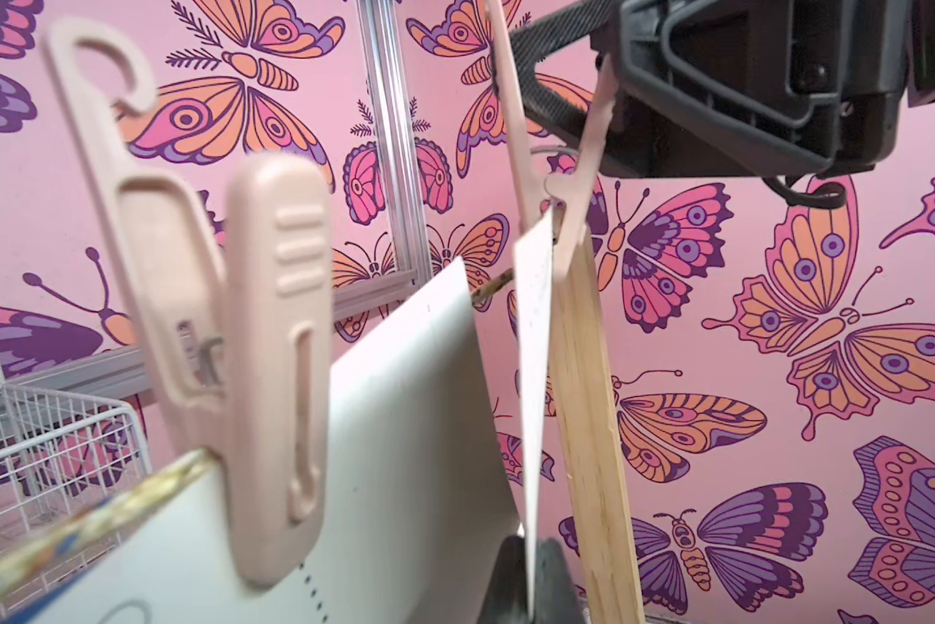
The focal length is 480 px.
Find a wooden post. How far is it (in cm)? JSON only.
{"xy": [582, 389], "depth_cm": 21.7}
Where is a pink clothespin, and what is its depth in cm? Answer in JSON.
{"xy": [230, 312], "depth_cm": 6.4}
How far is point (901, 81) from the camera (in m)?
0.150
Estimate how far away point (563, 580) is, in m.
0.080
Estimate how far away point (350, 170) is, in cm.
59.5
